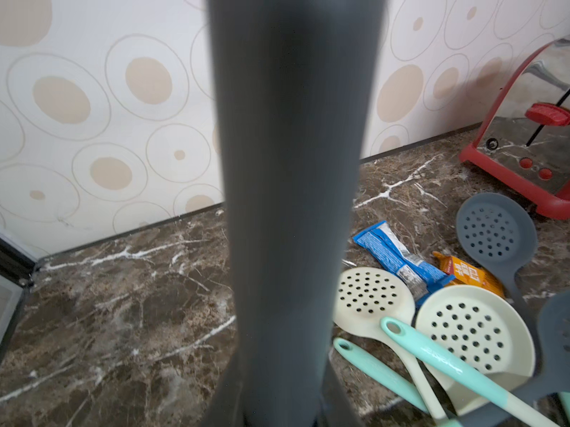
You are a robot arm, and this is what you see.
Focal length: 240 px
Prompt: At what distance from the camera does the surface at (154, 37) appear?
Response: 30.2 cm

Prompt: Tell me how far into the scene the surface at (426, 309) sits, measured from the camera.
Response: 27.2 cm

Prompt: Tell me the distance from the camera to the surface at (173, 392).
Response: 26.4 cm

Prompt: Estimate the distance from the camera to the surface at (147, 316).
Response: 32.3 cm

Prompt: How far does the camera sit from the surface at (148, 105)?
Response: 34.7 cm

